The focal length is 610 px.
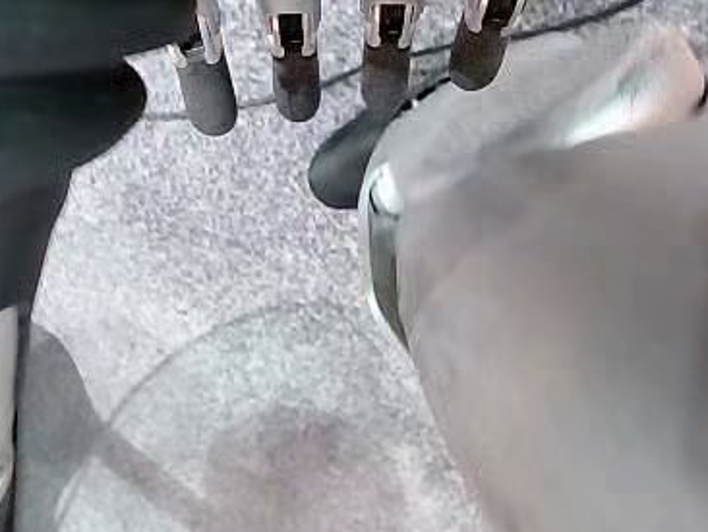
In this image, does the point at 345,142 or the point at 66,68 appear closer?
the point at 66,68

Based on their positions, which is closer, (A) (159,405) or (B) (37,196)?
(B) (37,196)

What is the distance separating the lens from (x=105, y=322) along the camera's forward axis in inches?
24.45

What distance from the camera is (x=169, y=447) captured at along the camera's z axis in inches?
26.28

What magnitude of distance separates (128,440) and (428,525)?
33.6cm

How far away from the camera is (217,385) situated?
2.085ft

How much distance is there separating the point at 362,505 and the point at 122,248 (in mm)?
369

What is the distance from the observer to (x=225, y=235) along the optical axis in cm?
57.7

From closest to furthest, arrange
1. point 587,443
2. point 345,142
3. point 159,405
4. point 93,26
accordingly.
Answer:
point 93,26
point 587,443
point 345,142
point 159,405

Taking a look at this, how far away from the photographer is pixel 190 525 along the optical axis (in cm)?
70.0

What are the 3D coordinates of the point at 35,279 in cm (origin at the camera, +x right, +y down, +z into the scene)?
(-3.7, 0.2, 7.0)

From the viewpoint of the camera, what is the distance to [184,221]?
577mm

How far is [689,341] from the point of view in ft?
0.306

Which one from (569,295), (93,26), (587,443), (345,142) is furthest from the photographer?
(345,142)

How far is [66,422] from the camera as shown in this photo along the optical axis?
0.668 metres

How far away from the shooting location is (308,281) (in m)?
0.587

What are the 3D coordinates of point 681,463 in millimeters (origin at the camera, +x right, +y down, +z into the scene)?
(41, 25, 80)

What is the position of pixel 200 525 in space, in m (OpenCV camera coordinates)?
(-0.174, 0.292, 0.698)

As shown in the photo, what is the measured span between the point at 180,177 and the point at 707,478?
1.767ft

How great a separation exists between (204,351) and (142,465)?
16.5 centimetres

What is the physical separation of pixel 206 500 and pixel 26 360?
0.247 meters

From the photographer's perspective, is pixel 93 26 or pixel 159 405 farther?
pixel 159 405

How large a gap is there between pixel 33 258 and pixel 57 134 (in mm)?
18
